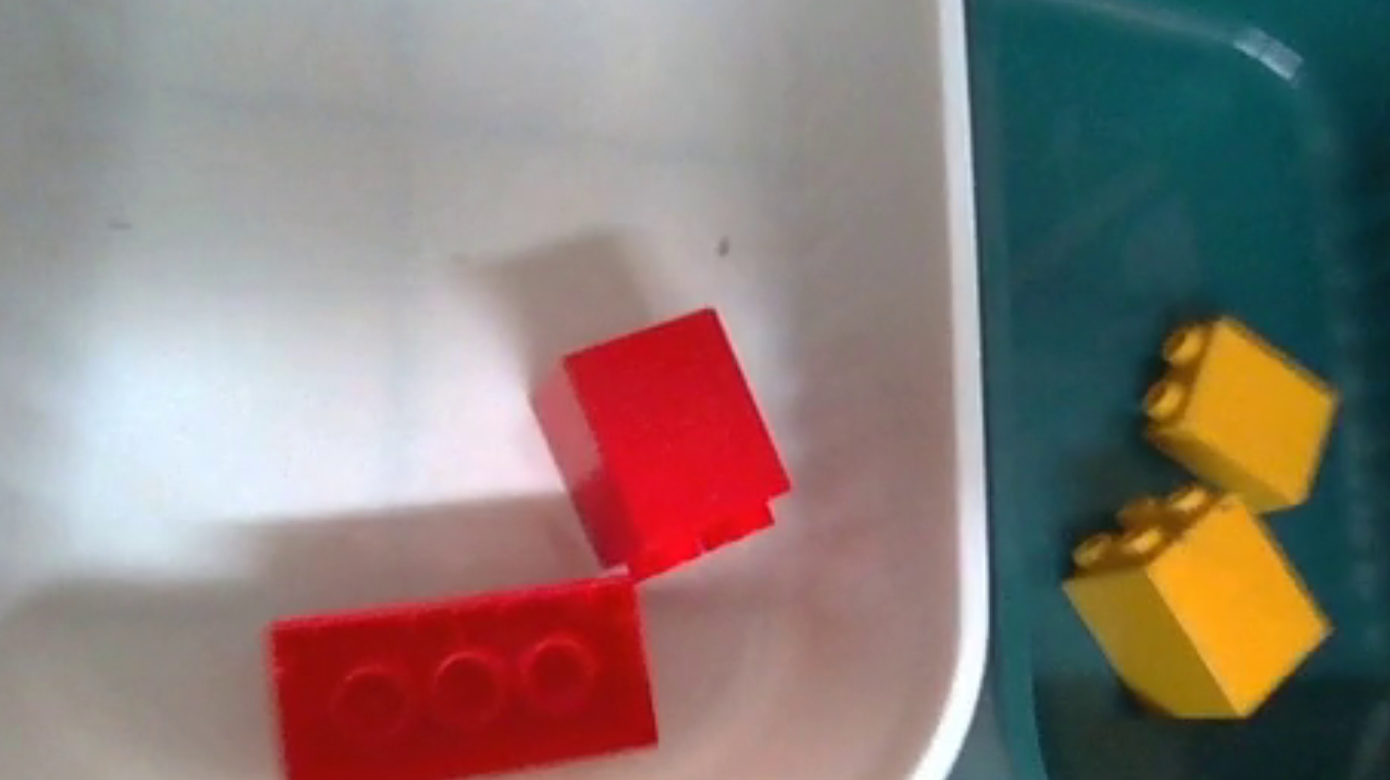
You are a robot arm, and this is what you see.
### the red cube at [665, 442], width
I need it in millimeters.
39 millimeters.

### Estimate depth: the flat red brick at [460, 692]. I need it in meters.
0.209 meters.

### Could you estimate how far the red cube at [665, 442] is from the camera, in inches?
8.7 inches.

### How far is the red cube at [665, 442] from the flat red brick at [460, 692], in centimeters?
5.7 centimeters.

